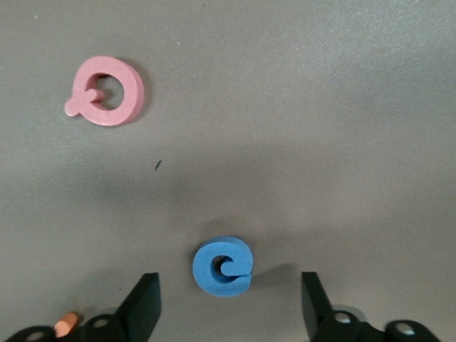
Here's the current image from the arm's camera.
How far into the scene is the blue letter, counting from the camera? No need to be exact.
6 inches
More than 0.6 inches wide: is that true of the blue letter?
yes
